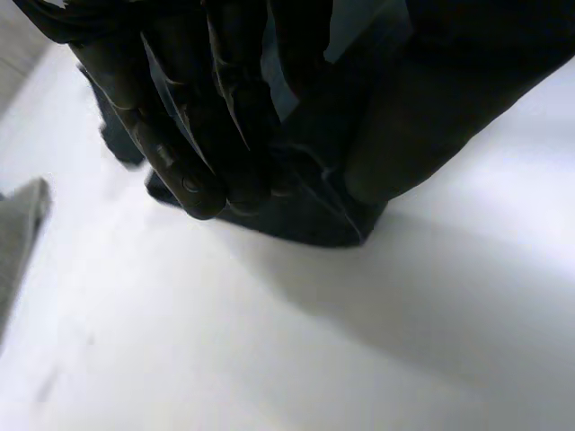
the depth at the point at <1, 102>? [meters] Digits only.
0.641
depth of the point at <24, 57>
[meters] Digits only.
0.652
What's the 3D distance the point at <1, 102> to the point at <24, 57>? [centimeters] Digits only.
9.6
